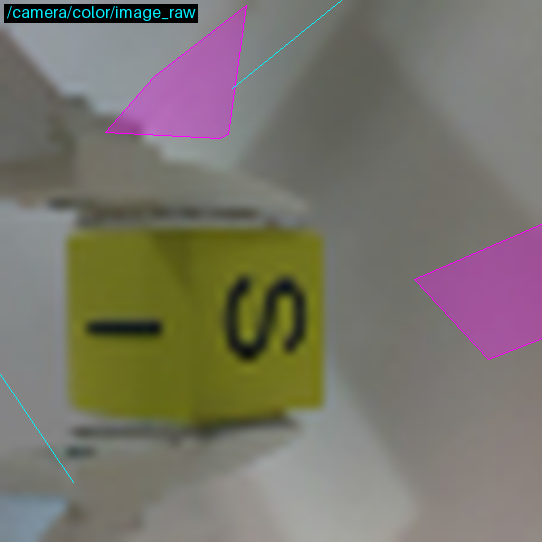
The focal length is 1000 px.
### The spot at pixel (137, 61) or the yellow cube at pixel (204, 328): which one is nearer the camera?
the yellow cube at pixel (204, 328)

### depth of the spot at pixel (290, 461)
12.0 inches

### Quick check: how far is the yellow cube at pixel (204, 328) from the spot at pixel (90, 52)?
7.1 inches

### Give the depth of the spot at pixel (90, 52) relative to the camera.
12.6 inches

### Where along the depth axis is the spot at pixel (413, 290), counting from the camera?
11.0 inches

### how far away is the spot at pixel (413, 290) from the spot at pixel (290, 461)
2.7 inches

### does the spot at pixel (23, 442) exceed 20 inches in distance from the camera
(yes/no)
no

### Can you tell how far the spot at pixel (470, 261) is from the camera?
10.5 inches

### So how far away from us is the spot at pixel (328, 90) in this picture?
12.0 inches

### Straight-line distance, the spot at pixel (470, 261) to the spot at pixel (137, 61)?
4.8 inches

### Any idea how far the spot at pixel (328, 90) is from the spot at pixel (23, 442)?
5.6 inches

